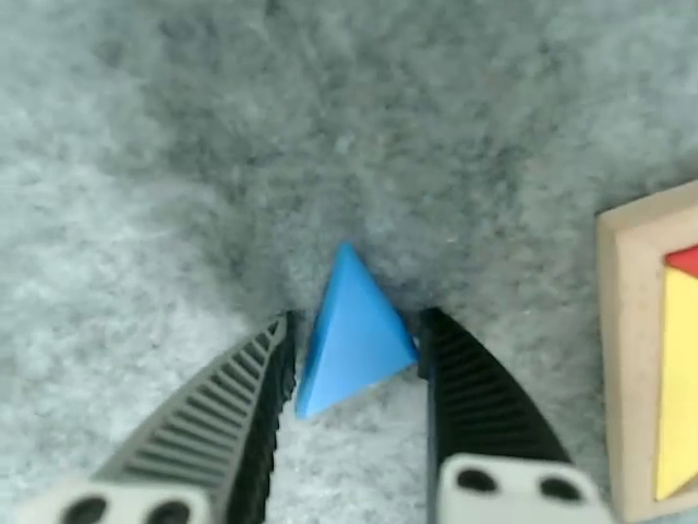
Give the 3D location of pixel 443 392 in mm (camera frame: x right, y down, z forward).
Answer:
(19, 25, 95)

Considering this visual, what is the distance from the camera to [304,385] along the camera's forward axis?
119 millimetres

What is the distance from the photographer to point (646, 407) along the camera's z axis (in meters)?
0.13

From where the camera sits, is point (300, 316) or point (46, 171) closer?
point (46, 171)

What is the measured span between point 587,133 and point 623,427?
0.08 m

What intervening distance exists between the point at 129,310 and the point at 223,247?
0.090ft

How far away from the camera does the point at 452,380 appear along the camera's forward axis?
9.9 centimetres

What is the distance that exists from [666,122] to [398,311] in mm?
68

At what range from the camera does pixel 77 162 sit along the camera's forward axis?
0.09 metres

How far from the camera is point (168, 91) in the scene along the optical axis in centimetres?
8.6

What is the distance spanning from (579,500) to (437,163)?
0.206ft

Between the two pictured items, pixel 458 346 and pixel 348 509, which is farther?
pixel 348 509

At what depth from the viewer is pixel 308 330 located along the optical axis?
0.12 metres

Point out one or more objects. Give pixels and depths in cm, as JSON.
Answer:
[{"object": "tray", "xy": [624, 329], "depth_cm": 11.5}, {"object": "small light blue triangle", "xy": [351, 333], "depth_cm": 11.0}]

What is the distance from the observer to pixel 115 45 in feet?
0.27

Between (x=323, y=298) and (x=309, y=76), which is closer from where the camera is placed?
(x=309, y=76)

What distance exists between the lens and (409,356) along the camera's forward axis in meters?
0.12

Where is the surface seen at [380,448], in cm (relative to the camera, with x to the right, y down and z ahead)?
(1.0, 5.4, 14.5)
